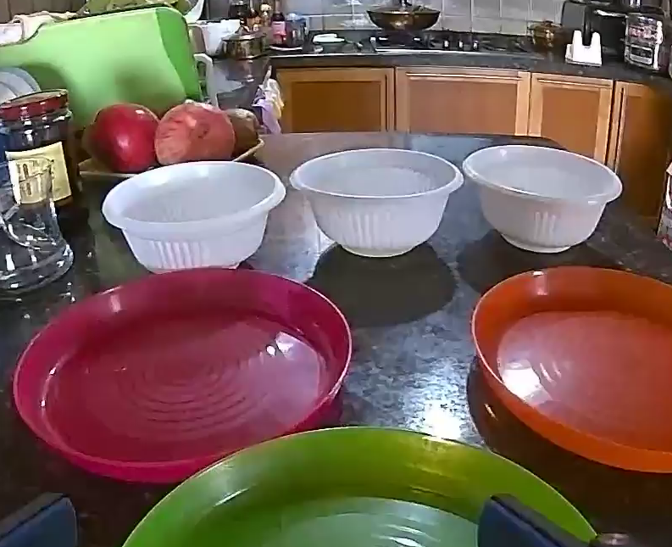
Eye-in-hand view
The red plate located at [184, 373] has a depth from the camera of 33 cm.
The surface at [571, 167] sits 49 cm from the camera.
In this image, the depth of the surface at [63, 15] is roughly 70 cm.
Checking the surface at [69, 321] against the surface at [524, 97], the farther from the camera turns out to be the surface at [524, 97].
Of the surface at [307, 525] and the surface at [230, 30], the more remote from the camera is the surface at [230, 30].
